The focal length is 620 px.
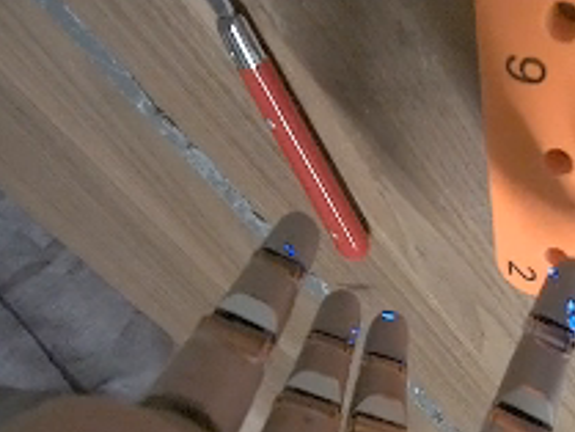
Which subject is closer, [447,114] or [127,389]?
[447,114]

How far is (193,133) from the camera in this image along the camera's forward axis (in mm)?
300

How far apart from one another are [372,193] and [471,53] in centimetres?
8.2

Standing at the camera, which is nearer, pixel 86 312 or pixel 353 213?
pixel 353 213

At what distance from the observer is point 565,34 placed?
0.14 metres

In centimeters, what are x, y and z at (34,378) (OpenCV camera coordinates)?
(-18.7, 11.9, 52.0)

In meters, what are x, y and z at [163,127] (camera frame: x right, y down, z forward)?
(-0.051, -0.034, 0.313)

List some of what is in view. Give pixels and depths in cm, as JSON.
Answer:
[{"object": "knife", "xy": [268, 103], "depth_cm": 23.4}]

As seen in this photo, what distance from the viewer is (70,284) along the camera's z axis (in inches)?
21.07

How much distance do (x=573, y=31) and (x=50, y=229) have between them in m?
0.45

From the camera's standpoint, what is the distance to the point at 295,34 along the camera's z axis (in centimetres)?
21.8

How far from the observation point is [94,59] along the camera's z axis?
30.5 cm

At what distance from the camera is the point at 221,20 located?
0.23 meters

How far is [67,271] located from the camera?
53.5cm

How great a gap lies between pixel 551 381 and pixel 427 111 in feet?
0.33

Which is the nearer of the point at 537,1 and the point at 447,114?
the point at 537,1

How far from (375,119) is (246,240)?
0.14 meters

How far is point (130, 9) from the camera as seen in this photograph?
265 mm
